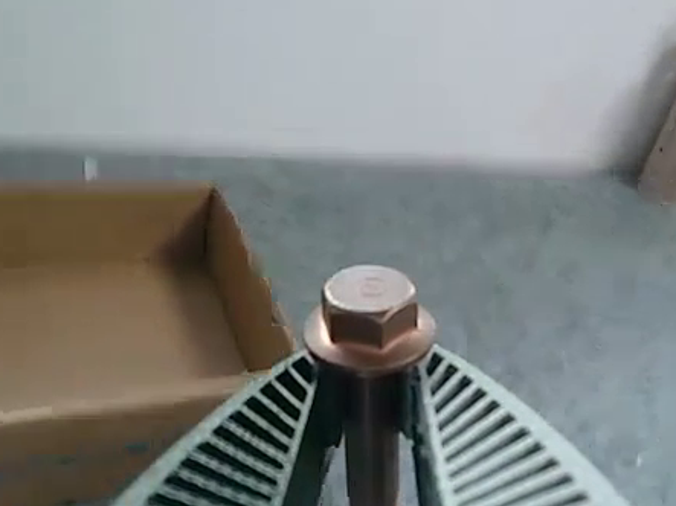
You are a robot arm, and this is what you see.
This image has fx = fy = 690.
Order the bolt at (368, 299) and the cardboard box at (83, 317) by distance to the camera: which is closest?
bolt
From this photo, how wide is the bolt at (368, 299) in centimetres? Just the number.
1.5
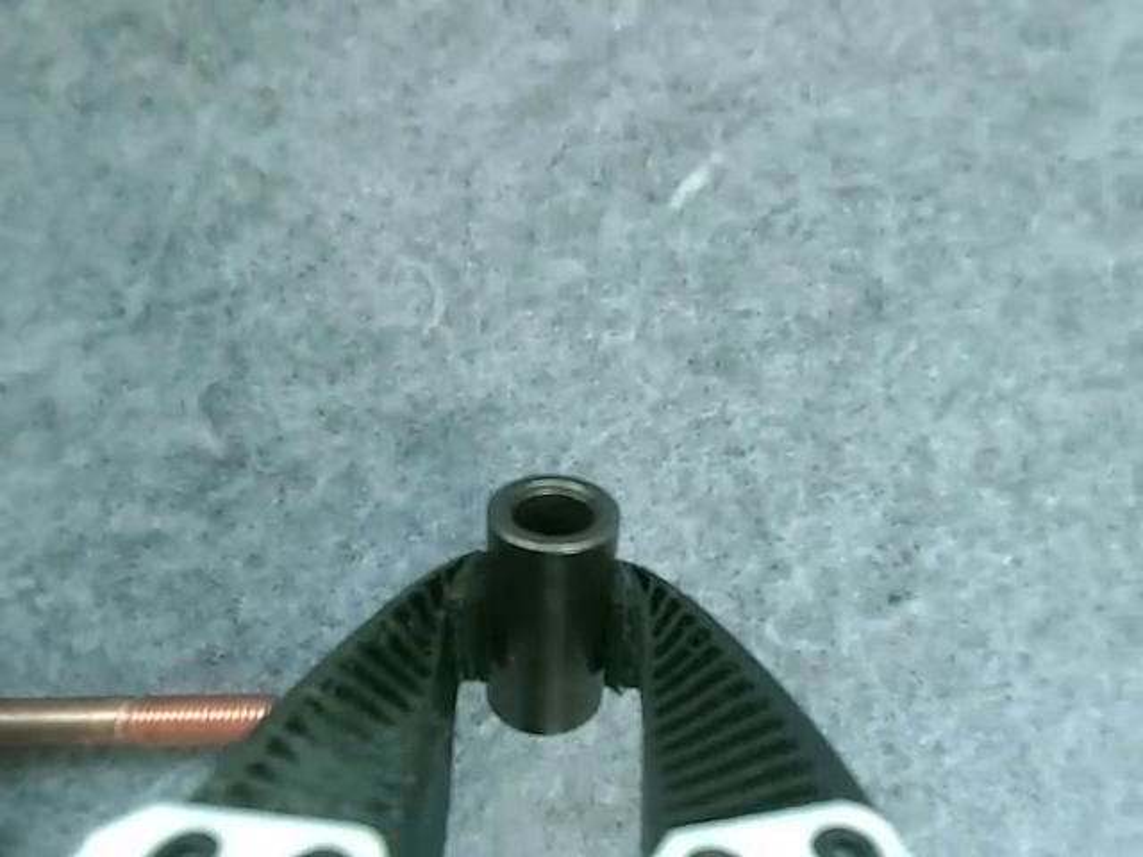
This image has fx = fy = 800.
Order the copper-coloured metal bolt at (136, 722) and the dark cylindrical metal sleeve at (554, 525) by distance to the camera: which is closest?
dark cylindrical metal sleeve
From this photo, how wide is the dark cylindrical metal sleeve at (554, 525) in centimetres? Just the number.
1.7
